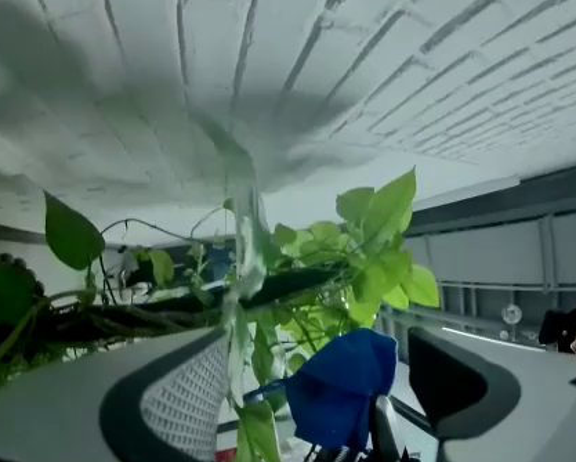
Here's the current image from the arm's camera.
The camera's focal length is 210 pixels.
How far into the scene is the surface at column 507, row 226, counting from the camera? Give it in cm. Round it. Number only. 128
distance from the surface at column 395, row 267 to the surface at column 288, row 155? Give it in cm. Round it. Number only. 35
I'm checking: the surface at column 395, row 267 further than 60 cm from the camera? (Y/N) N.
